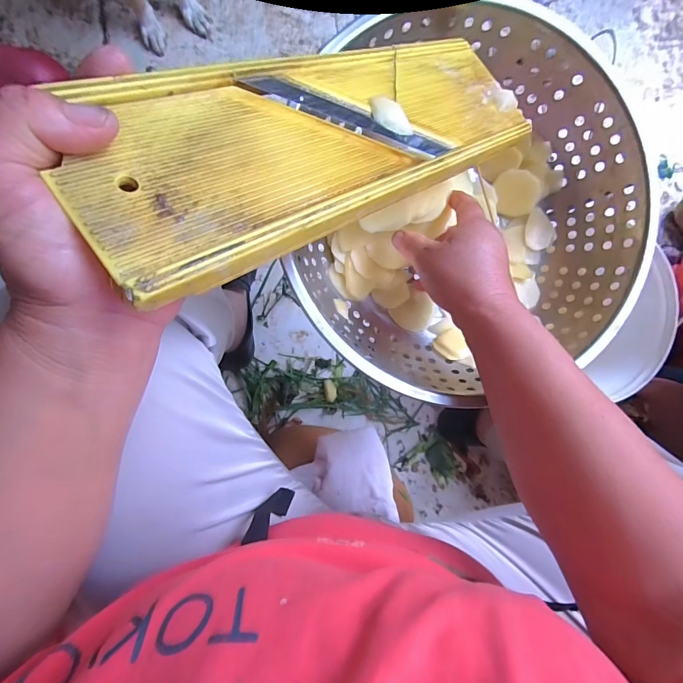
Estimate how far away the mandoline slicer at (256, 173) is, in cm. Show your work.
Endpoints: (43, 180), (532, 127)
Physical span: about 29.8 cm
Apparent span = sqrt((532 - 43)^2 + (180 - 127)^2) = 492 px
Focal length: about 370 px
Distance from the camera = focal length * physical span / apparent span = 370 * 29.8 / 492 = 22.4 cm
